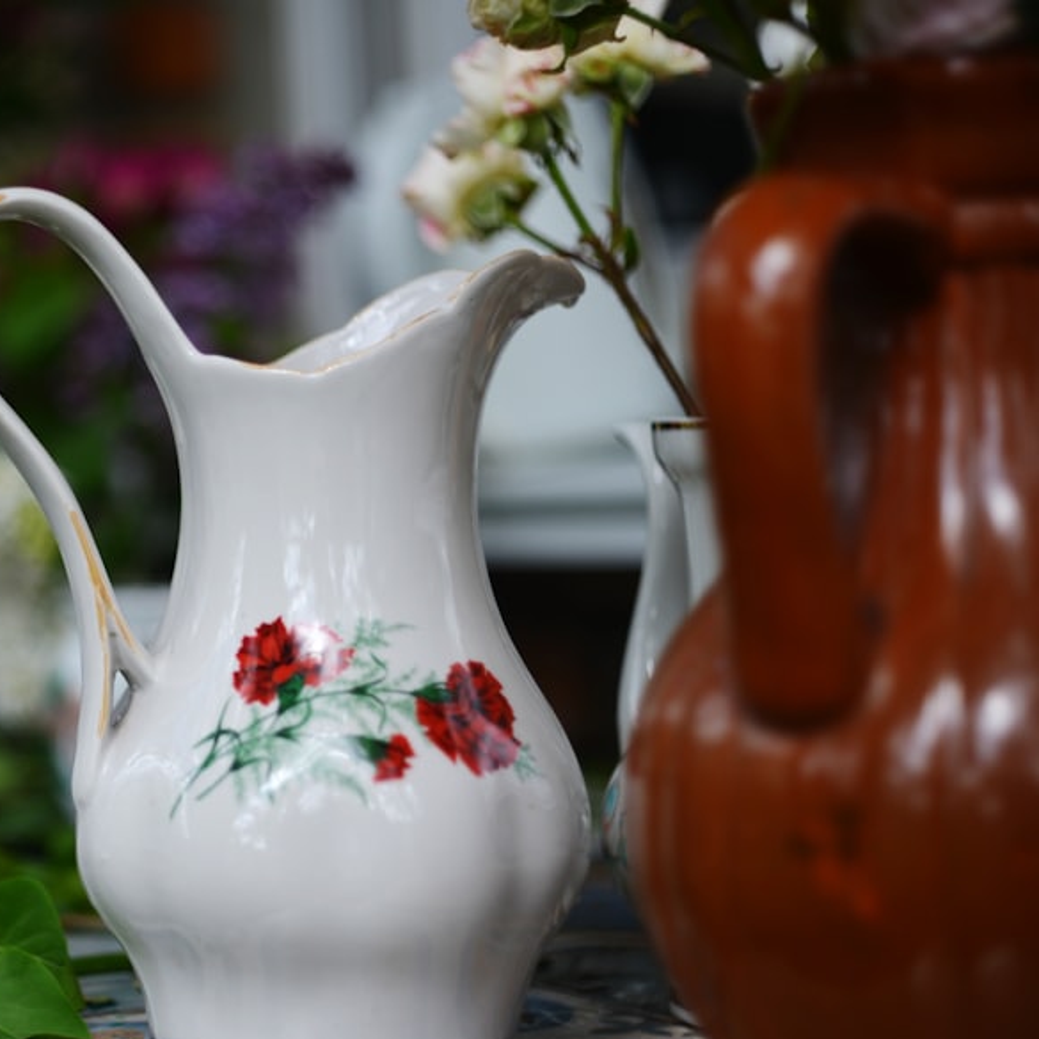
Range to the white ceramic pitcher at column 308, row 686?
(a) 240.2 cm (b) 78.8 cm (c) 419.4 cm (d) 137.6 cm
(b)

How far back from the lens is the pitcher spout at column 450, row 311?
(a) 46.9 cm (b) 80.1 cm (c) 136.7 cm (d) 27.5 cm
(b)

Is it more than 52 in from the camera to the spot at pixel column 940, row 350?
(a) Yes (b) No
(b)

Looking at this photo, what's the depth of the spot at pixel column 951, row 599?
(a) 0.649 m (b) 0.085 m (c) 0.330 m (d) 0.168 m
(a)

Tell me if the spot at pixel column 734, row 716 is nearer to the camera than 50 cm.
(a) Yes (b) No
(b)

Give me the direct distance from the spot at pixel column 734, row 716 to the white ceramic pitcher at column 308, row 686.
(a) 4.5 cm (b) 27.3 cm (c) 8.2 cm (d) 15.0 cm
(d)

